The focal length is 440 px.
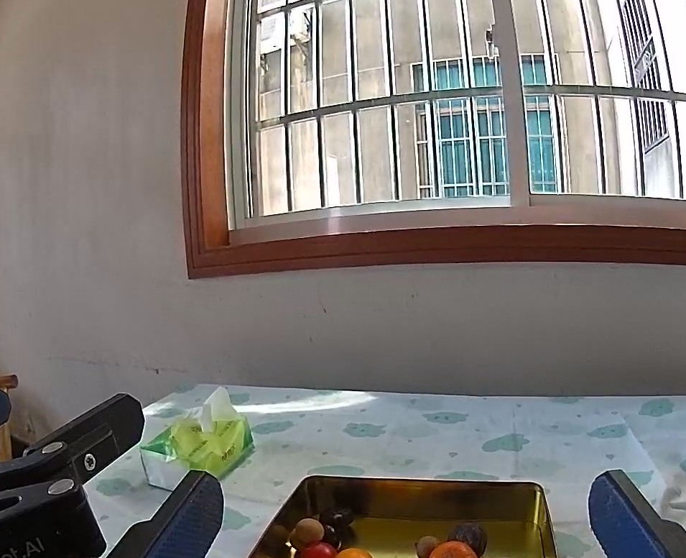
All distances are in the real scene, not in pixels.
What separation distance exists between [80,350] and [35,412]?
64.5 centimetres

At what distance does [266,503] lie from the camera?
0.45m

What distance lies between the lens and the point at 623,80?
0.82m

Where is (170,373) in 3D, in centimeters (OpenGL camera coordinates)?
(-48.1, -24.2, -113.6)

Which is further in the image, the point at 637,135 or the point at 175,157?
the point at 175,157

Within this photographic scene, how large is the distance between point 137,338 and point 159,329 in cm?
10.6

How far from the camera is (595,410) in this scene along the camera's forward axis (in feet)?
1.88

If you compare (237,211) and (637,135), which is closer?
(637,135)

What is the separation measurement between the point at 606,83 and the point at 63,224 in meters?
1.64

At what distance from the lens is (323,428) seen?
635mm

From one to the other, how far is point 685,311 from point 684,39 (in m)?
0.71

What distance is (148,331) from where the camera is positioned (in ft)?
3.79

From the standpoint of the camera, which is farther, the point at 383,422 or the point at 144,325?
the point at 144,325

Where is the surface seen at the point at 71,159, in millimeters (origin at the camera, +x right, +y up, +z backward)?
(-916, 427, -1248)

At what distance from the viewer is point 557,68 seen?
34.50 inches

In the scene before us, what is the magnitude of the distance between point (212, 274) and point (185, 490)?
96.7 centimetres

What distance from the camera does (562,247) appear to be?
71.1cm

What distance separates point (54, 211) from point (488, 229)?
140.9cm

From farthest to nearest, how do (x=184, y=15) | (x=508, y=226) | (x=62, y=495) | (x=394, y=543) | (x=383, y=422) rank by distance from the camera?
(x=184, y=15) → (x=508, y=226) → (x=383, y=422) → (x=394, y=543) → (x=62, y=495)

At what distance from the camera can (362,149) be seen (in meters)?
1.09

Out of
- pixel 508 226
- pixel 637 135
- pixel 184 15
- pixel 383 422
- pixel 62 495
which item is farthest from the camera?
pixel 184 15

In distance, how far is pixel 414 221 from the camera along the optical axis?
2.911ft

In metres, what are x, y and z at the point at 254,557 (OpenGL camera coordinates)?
(-0.077, -0.214, -0.294)
